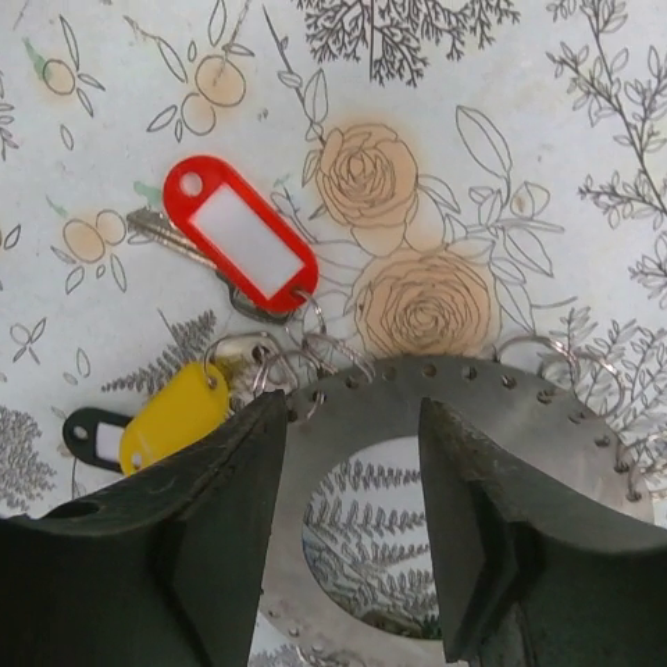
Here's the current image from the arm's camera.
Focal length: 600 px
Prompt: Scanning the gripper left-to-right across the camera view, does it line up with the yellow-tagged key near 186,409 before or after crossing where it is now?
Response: before

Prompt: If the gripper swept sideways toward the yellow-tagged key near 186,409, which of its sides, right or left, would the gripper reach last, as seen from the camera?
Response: left

